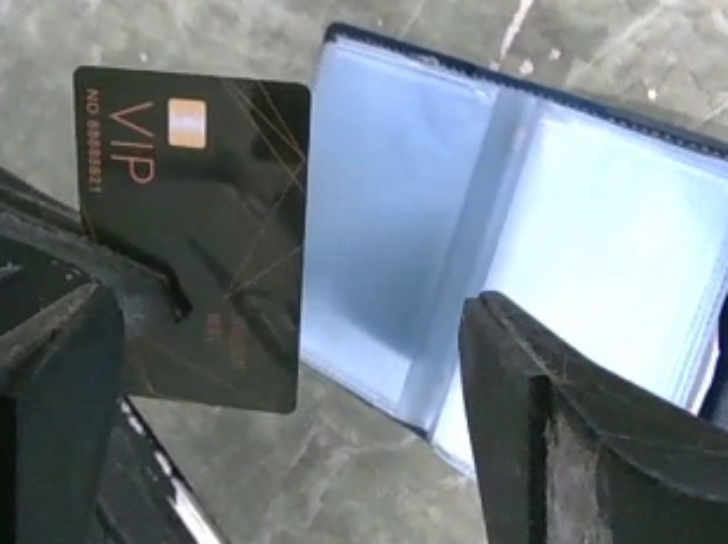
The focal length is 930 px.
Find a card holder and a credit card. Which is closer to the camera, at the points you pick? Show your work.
Card holder: at (461, 179), depth: about 24.1 cm
Credit card: at (191, 160), depth: about 20.7 cm
Comparison: 20.7 < 24.1
Answer: credit card
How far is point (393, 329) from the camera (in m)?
0.254
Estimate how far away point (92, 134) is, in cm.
20.8
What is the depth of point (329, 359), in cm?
27.1
